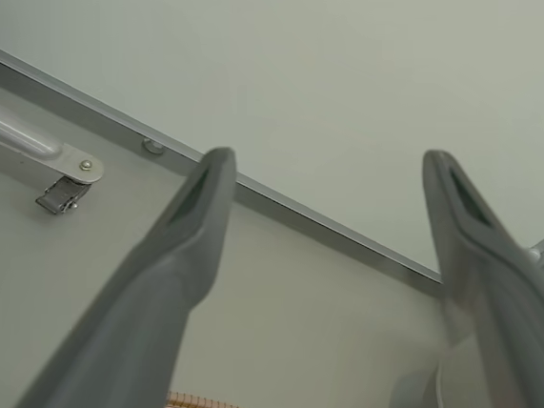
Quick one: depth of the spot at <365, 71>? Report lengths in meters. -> 0.600
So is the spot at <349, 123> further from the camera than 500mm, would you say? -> Yep.
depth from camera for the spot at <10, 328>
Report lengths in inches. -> 21.0
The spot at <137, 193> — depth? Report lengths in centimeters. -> 72.2
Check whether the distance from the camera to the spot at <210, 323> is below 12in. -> Nope.
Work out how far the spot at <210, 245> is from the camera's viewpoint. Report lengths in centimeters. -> 8.3
